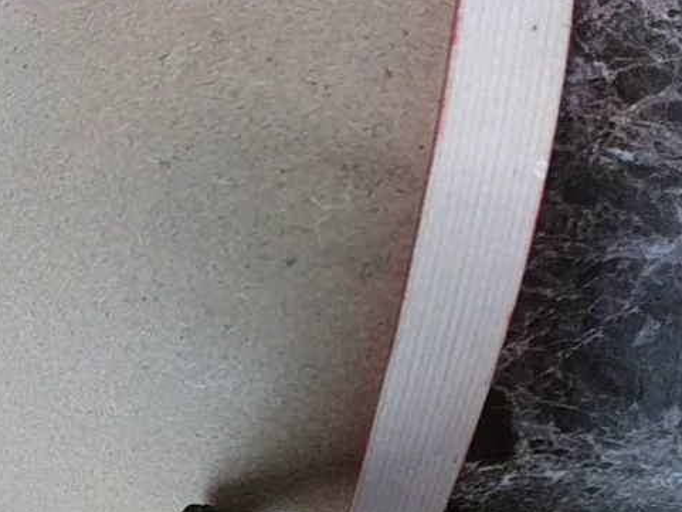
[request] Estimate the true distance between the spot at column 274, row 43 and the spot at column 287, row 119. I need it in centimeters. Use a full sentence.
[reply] The estimated distance from the spot at column 287, row 119 to the spot at column 274, row 43 is 1.4cm.
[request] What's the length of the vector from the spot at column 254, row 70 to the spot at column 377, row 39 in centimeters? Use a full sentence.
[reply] The Euclidean distance from the spot at column 254, row 70 to the spot at column 377, row 39 measures 2.2cm.
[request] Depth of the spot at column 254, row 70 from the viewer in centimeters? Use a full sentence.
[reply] The distance between the lens and the spot at column 254, row 70 is 8.1cm.
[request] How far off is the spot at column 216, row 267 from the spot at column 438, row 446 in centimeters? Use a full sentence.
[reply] The spot at column 216, row 267 lies at a distance from the spot at column 438, row 446 of about 5.1cm.
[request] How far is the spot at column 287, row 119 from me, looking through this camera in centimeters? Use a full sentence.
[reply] In this image, the depth of the spot at column 287, row 119 is roughly 8.2cm.
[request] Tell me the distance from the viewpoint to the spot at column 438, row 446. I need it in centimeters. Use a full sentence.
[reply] The spot at column 438, row 446 is at a depth of 6.9cm.
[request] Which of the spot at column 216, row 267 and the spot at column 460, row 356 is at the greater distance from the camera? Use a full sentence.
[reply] Checking the spot at column 216, row 267 against the spot at column 460, row 356, the farther from the camera turns out to be the spot at column 216, row 267.
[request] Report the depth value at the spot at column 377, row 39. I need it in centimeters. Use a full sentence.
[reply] The camera sees the spot at column 377, row 39 at a depth of 7.7cm.
